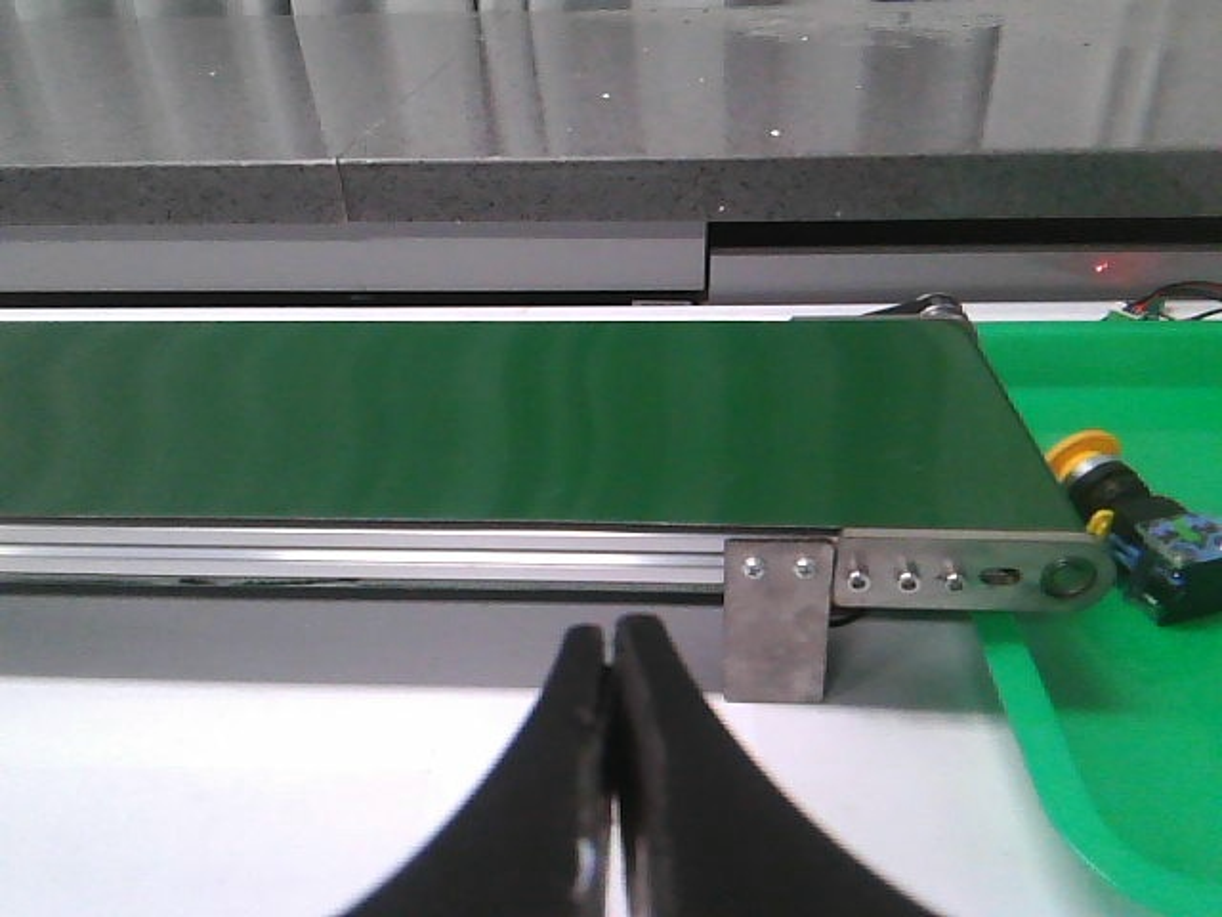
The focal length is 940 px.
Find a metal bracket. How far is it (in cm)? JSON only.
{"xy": [781, 616], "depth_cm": 30.2}
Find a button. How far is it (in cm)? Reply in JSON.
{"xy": [1140, 522], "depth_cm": 34.6}
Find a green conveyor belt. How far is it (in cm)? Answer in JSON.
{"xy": [499, 423], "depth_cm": 34.9}
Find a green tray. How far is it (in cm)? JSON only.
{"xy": [1108, 767], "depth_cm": 29.2}
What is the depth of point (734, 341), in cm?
39.8
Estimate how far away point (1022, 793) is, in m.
0.288
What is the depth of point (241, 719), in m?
0.324
